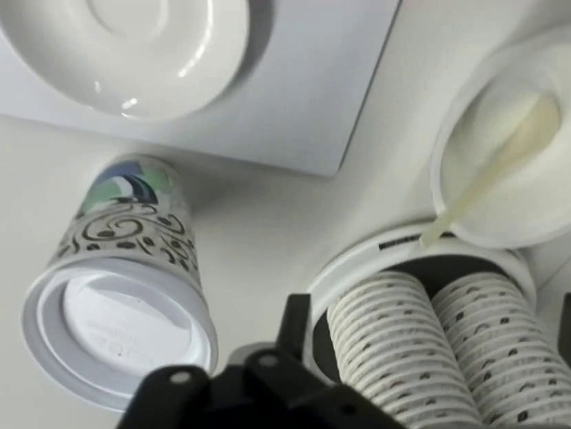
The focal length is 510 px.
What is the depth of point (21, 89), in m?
0.29
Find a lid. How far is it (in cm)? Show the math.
Location: (116, 316)
Edges: (36, 360), (198, 293)
Span in pixels = sqrt((198 - 36)^2 + (360 - 293)^2) = 175 px
True span ≈ 8.7 cm
Distance = focal length * true span / span in pixels = 510 * 8.7 / 175 = 25.4 cm
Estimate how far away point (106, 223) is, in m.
0.26
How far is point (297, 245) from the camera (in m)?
0.40
